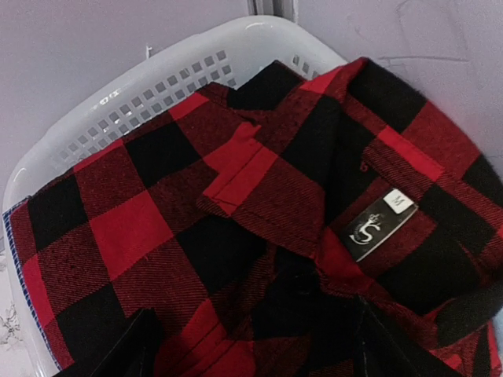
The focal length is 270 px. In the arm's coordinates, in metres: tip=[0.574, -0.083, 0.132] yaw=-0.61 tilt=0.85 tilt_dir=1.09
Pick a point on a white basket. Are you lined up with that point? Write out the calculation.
White basket: pixel (228, 54)
Spot straight below the gripper: (252, 320)
Error right in the picture ≈ -0.016 m
Error up in the picture ≈ 0.177 m
Picture right, in the arm's axes = (cos(yaw), sin(yaw)) = (cos(-0.61), sin(-0.61)) = (0.820, -0.573)
Picture up, in the arm's axes = (-sin(yaw), cos(yaw)) = (0.573, 0.820)
Move = error right × picture right + error up × picture up = -0.016 × (0.820, -0.573) + 0.177 × (0.573, 0.820) = (0.088, 0.154) m
New position = tip + move = (0.574, -0.083) + (0.088, 0.154) = (0.662, 0.071) m
Length of the move = √(0.088² + 0.154²) = 0.177 m
Lined up (within 0.02 m)? 0.177 ≥ 0.02, so no
